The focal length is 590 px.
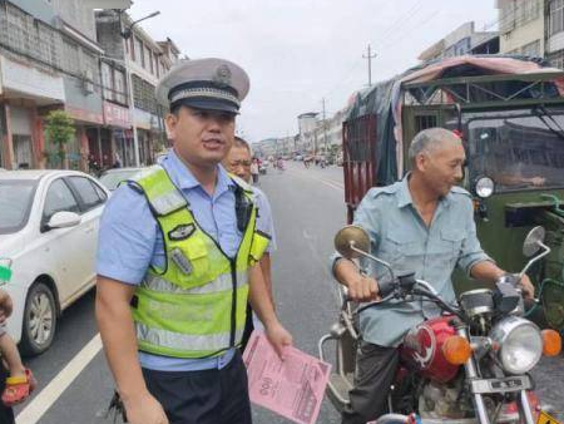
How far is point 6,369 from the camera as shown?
2.66 metres

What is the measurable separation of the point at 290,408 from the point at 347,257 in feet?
2.12

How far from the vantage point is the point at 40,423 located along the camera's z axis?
368 cm

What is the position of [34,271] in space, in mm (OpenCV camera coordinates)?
(-2111, 508, 4956)

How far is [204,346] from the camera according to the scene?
1898mm

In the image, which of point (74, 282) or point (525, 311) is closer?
point (525, 311)

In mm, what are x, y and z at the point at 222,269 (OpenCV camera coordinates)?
(-193, 185, 1891)

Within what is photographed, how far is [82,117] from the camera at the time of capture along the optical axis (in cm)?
2673

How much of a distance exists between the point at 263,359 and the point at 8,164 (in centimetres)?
2062

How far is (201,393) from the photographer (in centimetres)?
192

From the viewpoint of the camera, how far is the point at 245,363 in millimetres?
2367

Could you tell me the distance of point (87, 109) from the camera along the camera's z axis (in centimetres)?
2767

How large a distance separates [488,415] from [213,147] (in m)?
1.31

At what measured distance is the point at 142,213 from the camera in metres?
1.75

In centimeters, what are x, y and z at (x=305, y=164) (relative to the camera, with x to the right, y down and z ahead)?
(308, -623, 7802)

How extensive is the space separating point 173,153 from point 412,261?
4.11ft

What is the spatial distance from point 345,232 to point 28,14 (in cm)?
2237

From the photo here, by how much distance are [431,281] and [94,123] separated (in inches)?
1125

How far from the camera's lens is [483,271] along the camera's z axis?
2651 mm

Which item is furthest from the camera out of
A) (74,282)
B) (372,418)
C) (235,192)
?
(74,282)

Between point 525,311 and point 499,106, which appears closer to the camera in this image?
point 525,311

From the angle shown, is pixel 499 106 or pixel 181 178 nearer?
pixel 181 178

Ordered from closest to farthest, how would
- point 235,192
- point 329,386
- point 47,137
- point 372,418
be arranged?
point 235,192 → point 372,418 → point 329,386 → point 47,137
